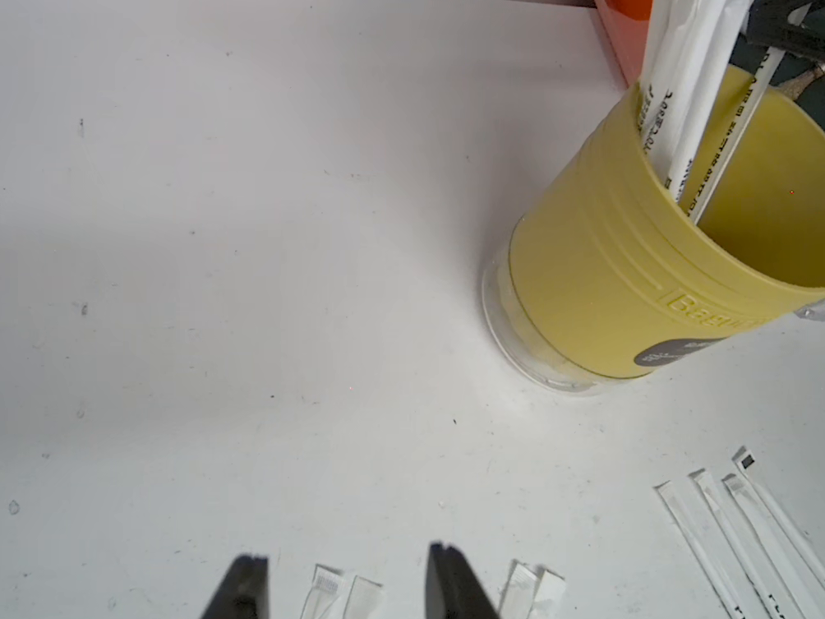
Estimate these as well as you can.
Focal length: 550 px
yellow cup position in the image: (638, 255)
